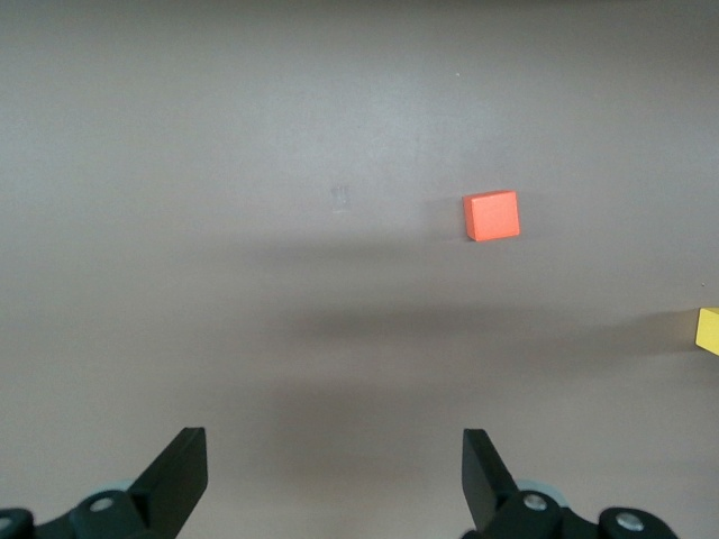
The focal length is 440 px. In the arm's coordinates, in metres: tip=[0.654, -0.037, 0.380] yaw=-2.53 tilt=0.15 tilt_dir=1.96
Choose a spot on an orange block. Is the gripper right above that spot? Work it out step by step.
Orange block: pixel (493, 216)
Spot straight below the gripper: (364, 253)
Gap right in the image ≈ 0.144 m
Gap up in the image ≈ 0.049 m
Image right, in the arm's axes = (cos(yaw), sin(yaw)) = (cos(-2.53), sin(-2.53)) = (-0.819, -0.574)
Image up, in the arm's axes = (-sin(yaw), cos(yaw)) = (0.574, -0.819)
Move = gap right × image right + gap up × image up = 0.144 × (-0.819, -0.574) + 0.049 × (0.574, -0.819) = (-0.090, -0.123) m
New position = tip + move = (0.654, -0.037) + (-0.090, -0.123) = (0.564, -0.160) m
Length of the move = √((-0.090)² + (-0.123)²) = 0.152 m
Lined up (within 0.02 m)? 0.152 ≥ 0.02, so no
